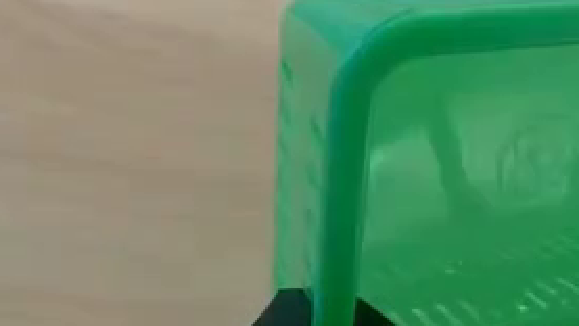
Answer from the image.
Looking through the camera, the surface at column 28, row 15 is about 239 millimetres away.
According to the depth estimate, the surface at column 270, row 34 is 272 millimetres from the camera.
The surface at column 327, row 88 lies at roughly 74 millimetres from the camera.
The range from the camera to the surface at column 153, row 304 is 238 millimetres.
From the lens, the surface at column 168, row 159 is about 249 millimetres away.
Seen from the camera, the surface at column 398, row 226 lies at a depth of 162 millimetres.
